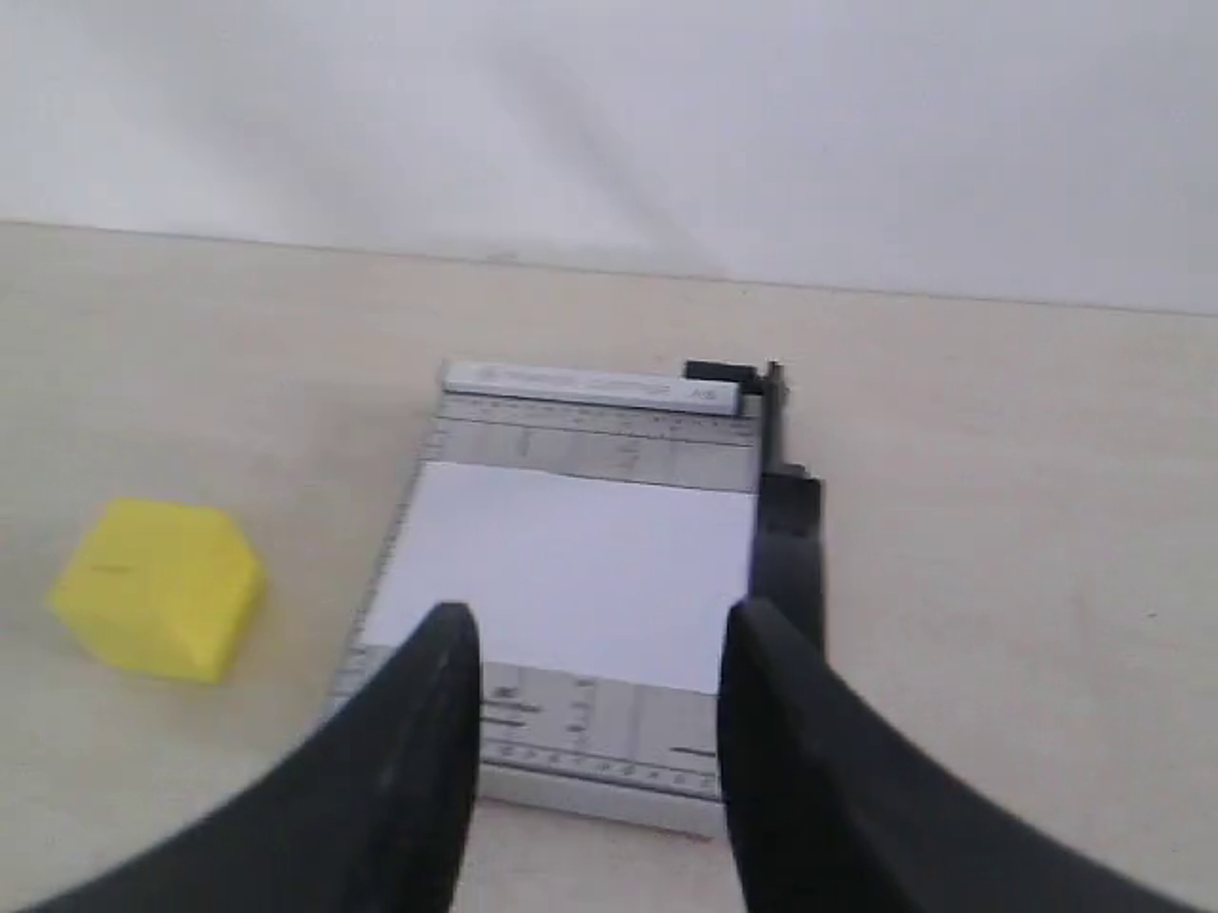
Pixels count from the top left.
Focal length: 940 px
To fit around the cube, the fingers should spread eighty-five millimetres.
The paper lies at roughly four hundred thirty-seven millimetres from the camera.
